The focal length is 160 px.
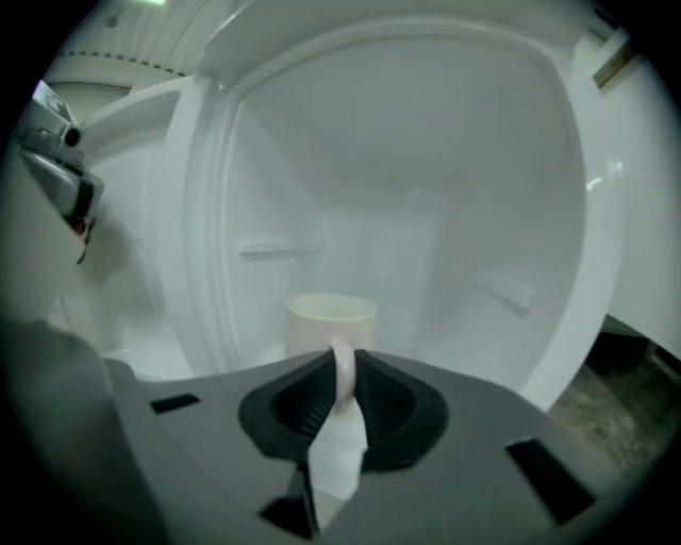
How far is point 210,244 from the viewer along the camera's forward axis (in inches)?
4.44

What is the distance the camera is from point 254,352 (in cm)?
17.5

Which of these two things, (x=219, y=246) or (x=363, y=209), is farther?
(x=363, y=209)

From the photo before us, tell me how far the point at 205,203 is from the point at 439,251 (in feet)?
0.828

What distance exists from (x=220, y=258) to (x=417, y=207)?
0.755 feet

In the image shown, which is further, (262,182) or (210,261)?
(262,182)

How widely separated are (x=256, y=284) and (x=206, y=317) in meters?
0.063

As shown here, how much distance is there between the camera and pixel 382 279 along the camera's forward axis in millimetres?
230

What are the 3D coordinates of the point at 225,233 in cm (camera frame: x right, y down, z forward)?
(-10.4, -3.3, 12.1)

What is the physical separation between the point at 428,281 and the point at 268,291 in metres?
0.205

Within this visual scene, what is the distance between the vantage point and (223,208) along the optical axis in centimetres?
11.4

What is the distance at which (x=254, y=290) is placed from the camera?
16.6cm

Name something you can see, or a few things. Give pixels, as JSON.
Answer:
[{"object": "cup", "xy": [331, 319]}]

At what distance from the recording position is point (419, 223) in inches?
7.67

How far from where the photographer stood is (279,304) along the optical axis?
0.674 ft

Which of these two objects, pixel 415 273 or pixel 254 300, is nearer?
pixel 254 300

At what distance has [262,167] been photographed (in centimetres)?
14.0

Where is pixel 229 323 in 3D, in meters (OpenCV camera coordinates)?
(-0.116, 0.053, 0.140)
